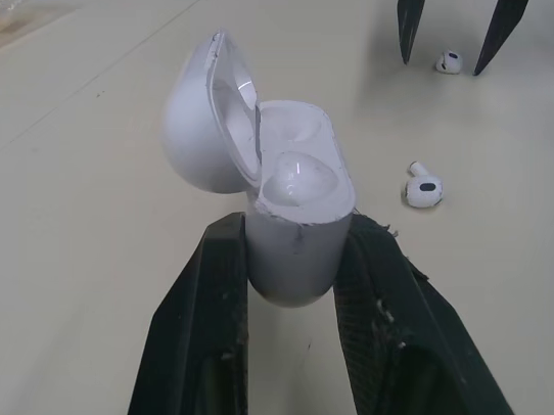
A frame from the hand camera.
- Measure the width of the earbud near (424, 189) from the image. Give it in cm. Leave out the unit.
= 1.6
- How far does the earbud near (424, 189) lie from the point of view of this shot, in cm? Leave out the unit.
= 19.5
